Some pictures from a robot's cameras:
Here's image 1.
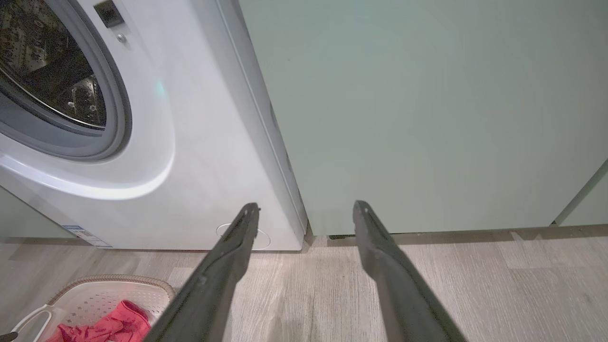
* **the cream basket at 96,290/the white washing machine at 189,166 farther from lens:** cream basket
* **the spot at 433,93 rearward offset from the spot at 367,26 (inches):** 1.5
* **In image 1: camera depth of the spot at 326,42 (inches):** 8.2
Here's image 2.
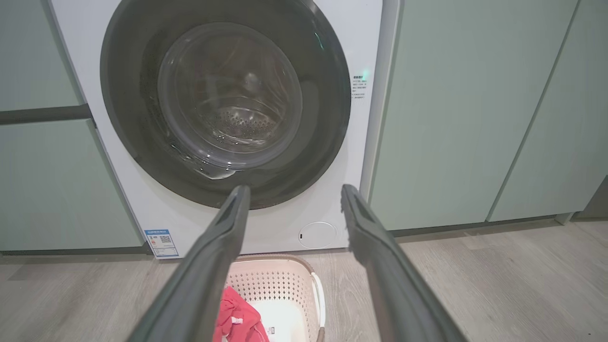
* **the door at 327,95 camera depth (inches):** 18.2
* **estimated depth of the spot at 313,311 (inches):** 18.4
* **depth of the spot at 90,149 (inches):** 20.2
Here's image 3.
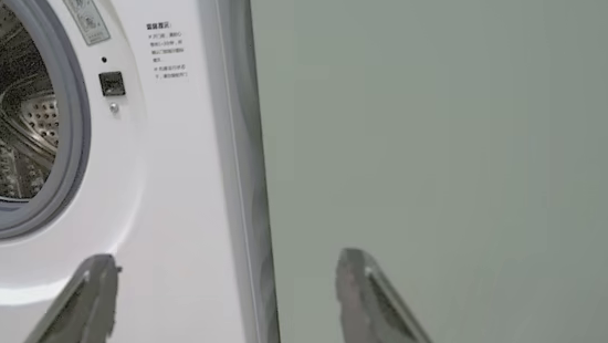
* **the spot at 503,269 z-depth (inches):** 20.8
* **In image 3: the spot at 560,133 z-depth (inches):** 18.4
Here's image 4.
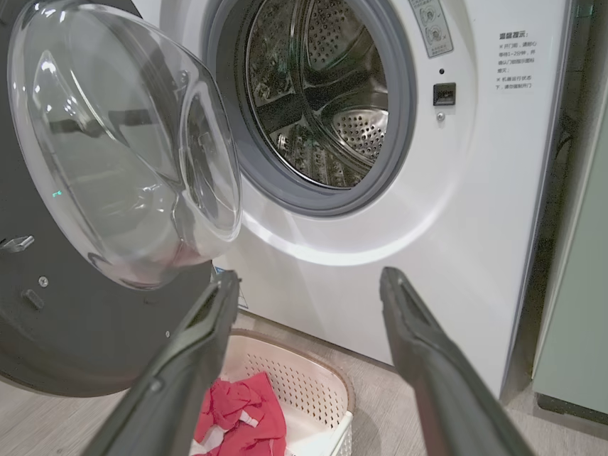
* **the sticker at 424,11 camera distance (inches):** 12.8
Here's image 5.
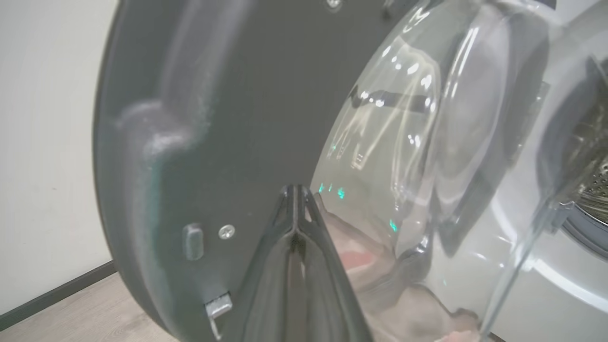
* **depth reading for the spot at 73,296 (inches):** 23.8
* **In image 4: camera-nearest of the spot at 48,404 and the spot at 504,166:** spot at 504,166
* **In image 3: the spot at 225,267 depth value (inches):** 21.3
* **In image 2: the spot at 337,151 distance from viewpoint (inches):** 20.1
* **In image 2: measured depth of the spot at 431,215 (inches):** 27.8
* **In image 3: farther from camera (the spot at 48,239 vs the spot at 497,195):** spot at 48,239
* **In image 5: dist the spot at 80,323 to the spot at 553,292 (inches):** 39.8
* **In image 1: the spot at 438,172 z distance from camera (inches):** 12.2
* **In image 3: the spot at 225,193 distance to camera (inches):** 19.8
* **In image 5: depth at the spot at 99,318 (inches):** 22.1
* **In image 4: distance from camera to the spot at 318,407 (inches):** 21.7
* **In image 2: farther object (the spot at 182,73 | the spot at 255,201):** spot at 255,201
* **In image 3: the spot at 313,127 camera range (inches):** 18.7
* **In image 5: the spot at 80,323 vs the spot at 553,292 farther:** spot at 80,323
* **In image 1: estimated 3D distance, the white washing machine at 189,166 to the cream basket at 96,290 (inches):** 13.1
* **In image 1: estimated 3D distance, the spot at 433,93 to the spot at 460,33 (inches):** 2.2
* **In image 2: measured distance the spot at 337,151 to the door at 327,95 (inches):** 4.7
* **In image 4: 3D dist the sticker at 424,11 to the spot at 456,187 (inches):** 7.1
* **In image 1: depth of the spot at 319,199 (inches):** 14.6
